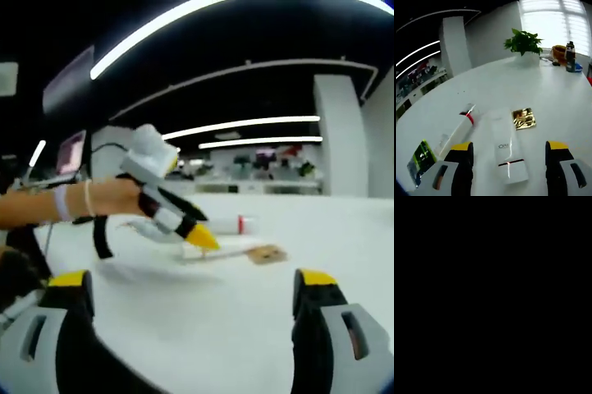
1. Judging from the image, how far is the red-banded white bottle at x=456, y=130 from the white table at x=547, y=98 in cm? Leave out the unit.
28.3
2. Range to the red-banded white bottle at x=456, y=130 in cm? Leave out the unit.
17.0
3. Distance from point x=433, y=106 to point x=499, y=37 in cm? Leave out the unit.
261.9
